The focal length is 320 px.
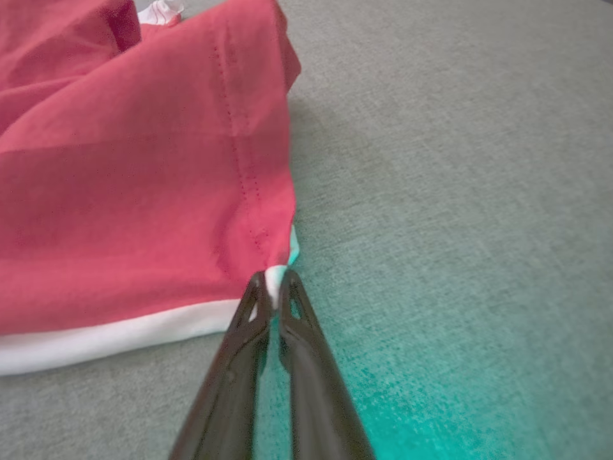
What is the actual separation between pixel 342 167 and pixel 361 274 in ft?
0.160

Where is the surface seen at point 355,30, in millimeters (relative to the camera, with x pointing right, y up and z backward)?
(29, 118, -199)

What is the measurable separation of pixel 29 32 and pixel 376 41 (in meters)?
0.167

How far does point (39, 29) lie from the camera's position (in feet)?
0.355

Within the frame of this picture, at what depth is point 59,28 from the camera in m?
0.108

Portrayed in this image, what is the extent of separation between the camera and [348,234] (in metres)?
0.118

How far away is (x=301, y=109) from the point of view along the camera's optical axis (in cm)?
15.9

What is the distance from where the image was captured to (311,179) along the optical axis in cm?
13.6

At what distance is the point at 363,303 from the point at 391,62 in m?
0.138

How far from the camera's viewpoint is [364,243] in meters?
0.114

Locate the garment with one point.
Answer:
(72, 192)

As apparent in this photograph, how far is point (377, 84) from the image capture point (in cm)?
16.9

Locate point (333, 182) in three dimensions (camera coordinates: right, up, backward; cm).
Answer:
(1.1, 1.9, -13.2)

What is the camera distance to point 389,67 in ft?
0.582
